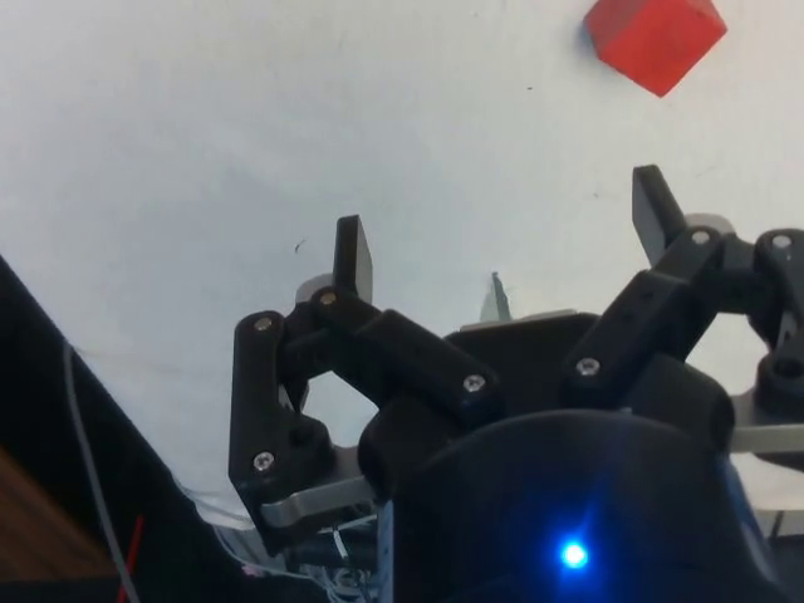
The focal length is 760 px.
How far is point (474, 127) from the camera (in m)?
0.509
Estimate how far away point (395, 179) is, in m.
0.541
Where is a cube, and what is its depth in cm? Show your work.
Pixel: (655, 38)
Opposite edges: (594, 48), (710, 48)
Apparent size = 710 - 594 = 116 px
True size ≈ 6.0 cm
Distance = focal length · true size / apparent size = 760 · 6.0 / 116 = 39.3 cm
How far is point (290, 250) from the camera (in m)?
0.592
